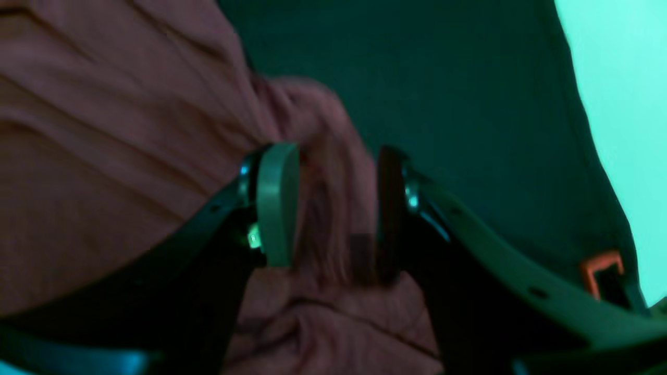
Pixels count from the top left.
Guess how far the spot at pixel [252, 77] is from the lens. [meters] A rough figure will do. Reply in plain English. Answer: The depth is 0.20 meters.
What's the z-distance of the spot at pixel [119, 196] from the camera in meters? A rough figure will do. Reply in plain English. Answer: The depth is 0.19 meters.
What's the distance to the spot at pixel [608, 76] from the camera position in meters? A rough figure will do. Reply in plain English. Answer: Estimated at 0.20 meters.
Is the camera more than 0.1 meters away from the spot at pixel [17, 238]? Yes or no? Answer: Yes.
how far the spot at pixel [252, 77] from the spot at pixel [17, 238]
[meters] A rough figure will do. Reply in plain English. Answer: Approximately 0.19 meters.
Distance of the spot at pixel [97, 62] from the lens in meters? A rough figure will do. Reply in plain English. Answer: The spot at pixel [97, 62] sits about 0.19 meters away.
Less than 0.092 meters between the lens and the spot at pixel [107, 63]? Yes or no? Answer: No.
